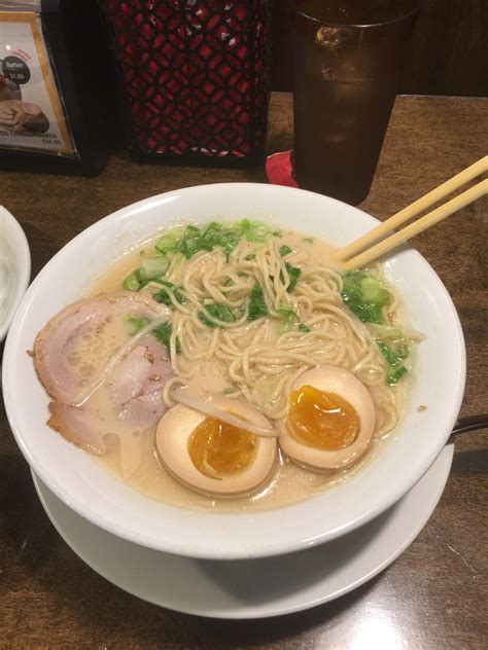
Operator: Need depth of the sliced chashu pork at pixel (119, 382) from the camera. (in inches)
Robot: roughly 14.6 inches
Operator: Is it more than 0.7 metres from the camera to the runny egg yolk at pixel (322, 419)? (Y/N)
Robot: N
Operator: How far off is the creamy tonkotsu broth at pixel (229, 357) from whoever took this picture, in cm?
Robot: roughly 38.3 centimetres
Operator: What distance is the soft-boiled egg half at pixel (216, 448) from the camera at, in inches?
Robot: roughly 13.5 inches
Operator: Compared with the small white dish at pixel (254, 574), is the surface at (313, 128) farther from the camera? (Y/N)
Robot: Y
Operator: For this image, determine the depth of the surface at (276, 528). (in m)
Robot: roughly 0.311 metres
